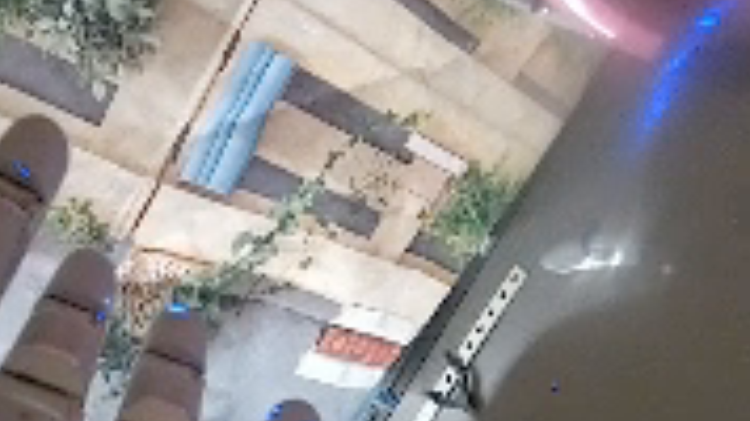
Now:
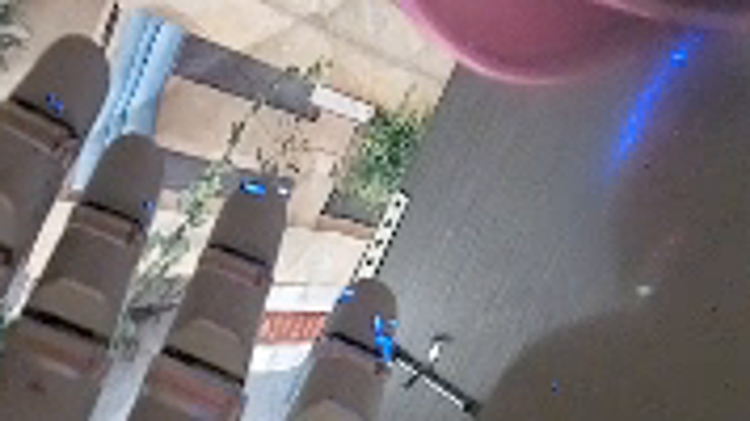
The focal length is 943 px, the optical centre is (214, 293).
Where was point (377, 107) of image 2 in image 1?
[470, 163]
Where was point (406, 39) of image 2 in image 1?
[505, 109]
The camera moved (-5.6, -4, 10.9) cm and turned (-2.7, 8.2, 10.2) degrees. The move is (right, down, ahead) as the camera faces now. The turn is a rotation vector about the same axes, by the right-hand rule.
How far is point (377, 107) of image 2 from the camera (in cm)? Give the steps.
Same point in image 1: (470, 163)
Lens distortion: small, but non-square pixels can throw off triangulation
Depth ≈ 86.0 cm
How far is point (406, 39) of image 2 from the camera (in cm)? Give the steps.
Same point in image 1: (505, 109)
Lens distortion: small, but non-square pixels can throw off triangulation
Depth ≈ 83.9 cm
